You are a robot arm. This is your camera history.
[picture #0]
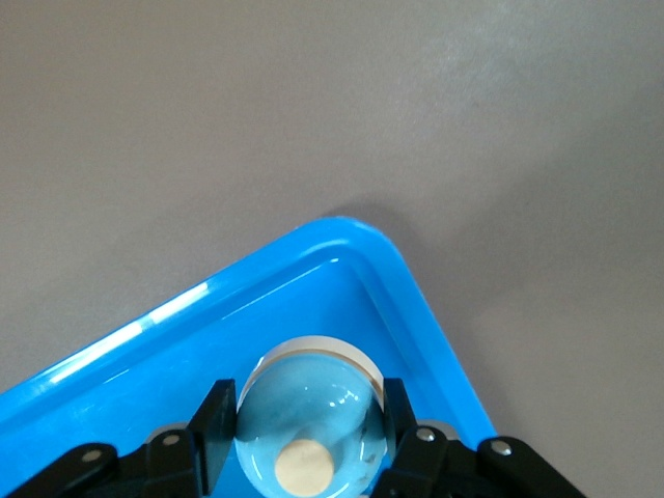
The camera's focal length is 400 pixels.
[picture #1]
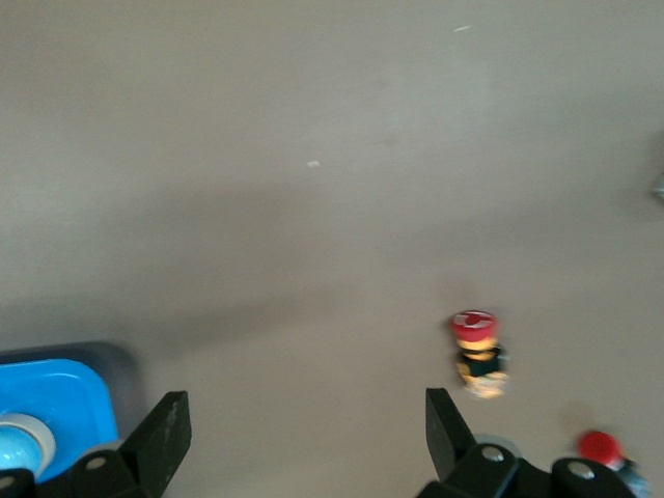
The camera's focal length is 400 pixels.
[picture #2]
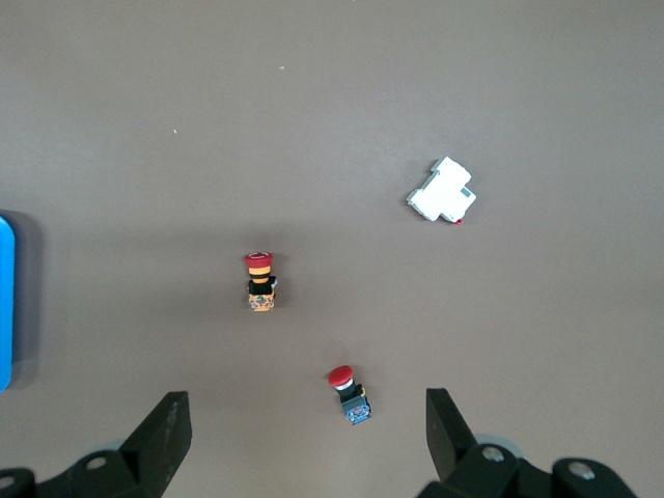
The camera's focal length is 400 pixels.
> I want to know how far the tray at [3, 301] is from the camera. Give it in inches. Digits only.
21.2
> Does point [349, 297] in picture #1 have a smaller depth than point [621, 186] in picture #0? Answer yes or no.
No.
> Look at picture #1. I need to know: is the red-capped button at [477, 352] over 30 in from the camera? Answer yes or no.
No.
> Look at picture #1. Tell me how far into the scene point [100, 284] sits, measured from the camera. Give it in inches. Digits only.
13.6
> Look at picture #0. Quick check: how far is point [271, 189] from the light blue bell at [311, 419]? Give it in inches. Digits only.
5.3
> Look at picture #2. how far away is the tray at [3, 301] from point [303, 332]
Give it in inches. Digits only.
16.1
